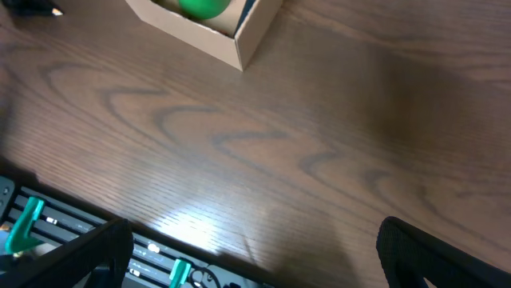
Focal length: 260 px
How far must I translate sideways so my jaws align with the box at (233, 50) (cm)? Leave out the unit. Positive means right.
-2.8
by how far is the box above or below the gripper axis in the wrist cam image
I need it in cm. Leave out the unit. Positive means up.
4.0
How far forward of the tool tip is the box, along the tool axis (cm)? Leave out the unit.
28.8
